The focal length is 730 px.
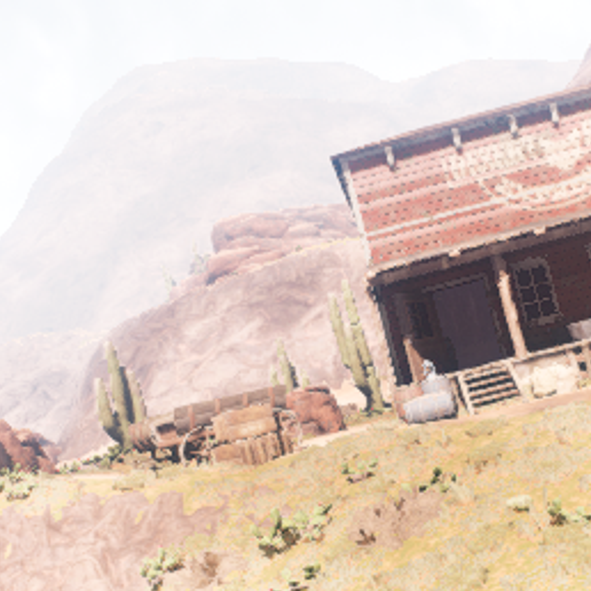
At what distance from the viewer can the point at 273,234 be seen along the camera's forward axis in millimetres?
64798

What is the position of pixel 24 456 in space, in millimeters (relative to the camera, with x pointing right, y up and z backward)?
(-7627, -4774, -21911)

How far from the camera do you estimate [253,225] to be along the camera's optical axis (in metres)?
65.0

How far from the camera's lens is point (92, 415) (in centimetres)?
6152

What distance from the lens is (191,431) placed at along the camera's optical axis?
15457 millimetres

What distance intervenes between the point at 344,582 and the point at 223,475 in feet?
17.3

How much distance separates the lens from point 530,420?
12086 millimetres

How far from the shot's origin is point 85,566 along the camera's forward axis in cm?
1210

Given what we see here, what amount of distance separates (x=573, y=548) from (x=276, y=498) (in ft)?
19.9

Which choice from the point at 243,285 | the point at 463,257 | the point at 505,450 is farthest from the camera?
the point at 243,285

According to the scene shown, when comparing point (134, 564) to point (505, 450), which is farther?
point (134, 564)

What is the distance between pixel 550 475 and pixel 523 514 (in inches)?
33.9

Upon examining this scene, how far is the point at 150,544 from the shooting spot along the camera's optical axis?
1236 cm

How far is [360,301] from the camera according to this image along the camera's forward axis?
49354mm

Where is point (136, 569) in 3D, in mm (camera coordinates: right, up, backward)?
(-2544, -4504, -11935)

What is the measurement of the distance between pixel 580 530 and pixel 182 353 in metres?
49.3

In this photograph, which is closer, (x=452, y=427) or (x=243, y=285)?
(x=452, y=427)

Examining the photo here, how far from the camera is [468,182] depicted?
19.0 m

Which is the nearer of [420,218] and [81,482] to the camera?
[81,482]

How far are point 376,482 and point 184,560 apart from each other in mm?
3328

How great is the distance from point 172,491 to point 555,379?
28.0ft

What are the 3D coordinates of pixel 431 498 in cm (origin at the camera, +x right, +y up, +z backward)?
(187, -278, -955)

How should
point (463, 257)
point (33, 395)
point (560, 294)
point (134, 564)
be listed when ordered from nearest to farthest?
point (134, 564)
point (463, 257)
point (560, 294)
point (33, 395)
